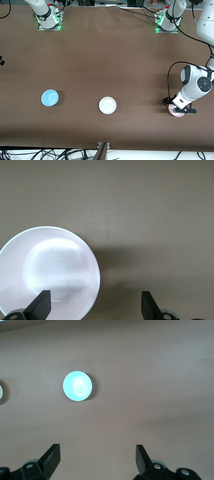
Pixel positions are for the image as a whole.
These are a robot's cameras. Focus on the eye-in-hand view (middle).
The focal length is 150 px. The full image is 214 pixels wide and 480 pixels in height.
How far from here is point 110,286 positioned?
0.720ft

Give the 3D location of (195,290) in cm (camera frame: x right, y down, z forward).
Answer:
(12.9, 7.5, 22.6)

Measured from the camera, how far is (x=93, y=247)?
0.718 ft

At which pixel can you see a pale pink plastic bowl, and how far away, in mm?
(46, 276), 215 mm

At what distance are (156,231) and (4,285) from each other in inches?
8.27

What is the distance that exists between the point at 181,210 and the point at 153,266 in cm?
9.4

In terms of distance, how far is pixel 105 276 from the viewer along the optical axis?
219 millimetres

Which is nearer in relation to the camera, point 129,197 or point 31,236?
point 31,236

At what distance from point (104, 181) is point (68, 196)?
0.181 feet

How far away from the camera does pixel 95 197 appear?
22.0 centimetres

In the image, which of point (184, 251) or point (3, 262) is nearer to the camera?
point (3, 262)

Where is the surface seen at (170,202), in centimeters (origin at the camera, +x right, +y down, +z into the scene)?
(9.4, -5.5, 22.5)

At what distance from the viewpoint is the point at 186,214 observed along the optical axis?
0.23 metres

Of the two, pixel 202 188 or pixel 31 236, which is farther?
pixel 202 188

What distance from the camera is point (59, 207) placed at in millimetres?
217

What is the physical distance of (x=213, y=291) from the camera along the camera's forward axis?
22.7 cm

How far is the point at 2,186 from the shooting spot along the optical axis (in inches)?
8.38

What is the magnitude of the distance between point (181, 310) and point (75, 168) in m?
0.26
